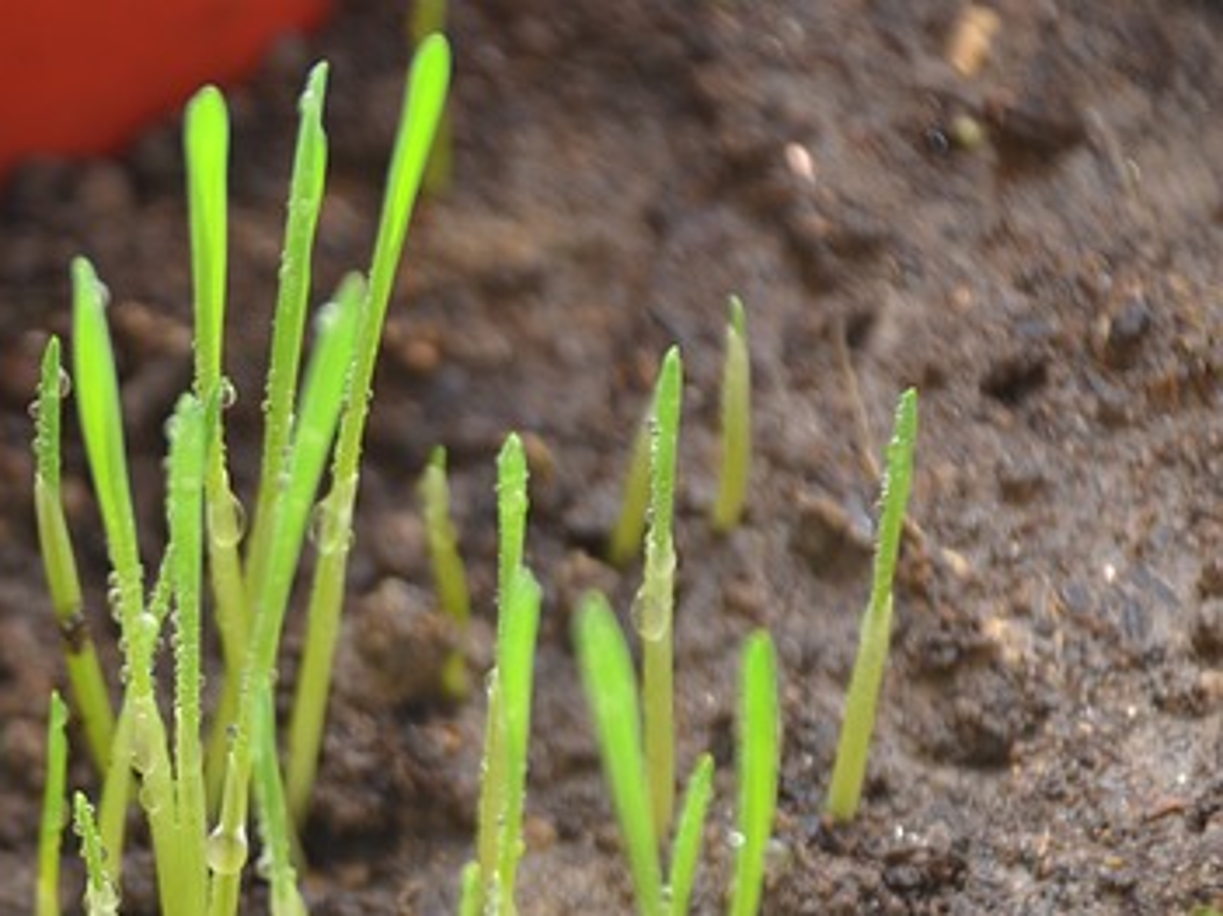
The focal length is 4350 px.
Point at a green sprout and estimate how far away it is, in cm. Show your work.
Position in the image: (357, 419)
Edges: (294, 809), (433, 36)
Apparent span = √((433 − 294)² + (809 − 36)²) = 785 px
True span ≈ 6.3 cm
Depth = focal length × true span ÷ apparent span = 4350 × 6.3 ÷ 785 = 34.9 cm
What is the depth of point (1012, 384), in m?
0.407
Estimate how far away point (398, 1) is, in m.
0.441
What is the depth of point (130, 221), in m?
0.426
